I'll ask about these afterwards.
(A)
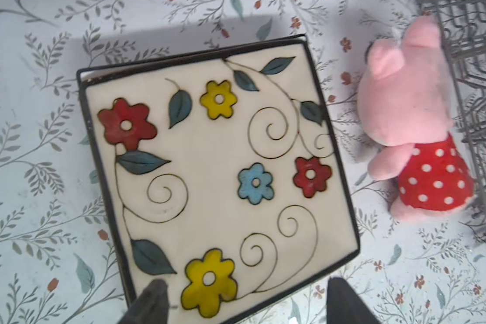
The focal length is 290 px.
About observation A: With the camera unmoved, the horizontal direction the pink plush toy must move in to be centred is left.
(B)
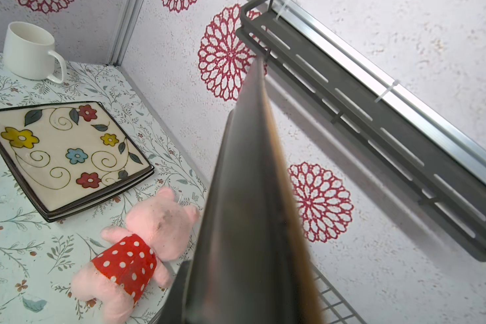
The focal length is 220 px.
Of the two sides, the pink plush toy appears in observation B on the left.
